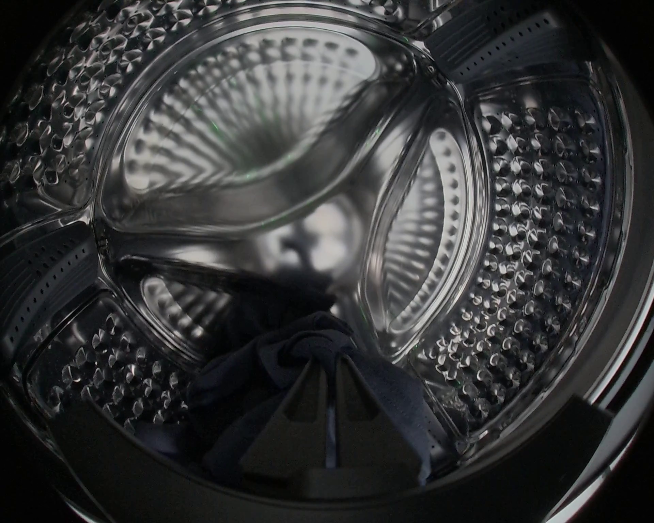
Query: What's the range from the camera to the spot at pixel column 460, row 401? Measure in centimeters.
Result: 20.1
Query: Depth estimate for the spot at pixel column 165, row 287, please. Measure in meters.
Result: 0.151
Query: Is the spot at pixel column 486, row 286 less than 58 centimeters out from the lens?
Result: yes
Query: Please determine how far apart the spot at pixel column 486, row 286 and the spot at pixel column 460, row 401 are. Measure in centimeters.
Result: 20.4
